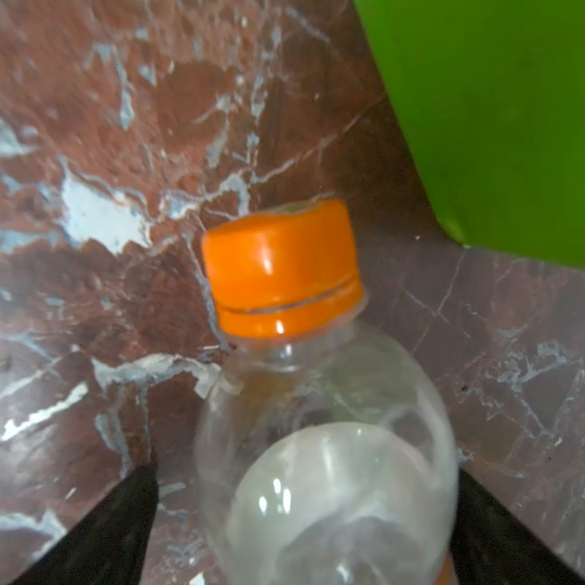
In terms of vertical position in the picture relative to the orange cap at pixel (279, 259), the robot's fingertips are further down.
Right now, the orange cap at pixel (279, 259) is 0.069m from the gripper tips.
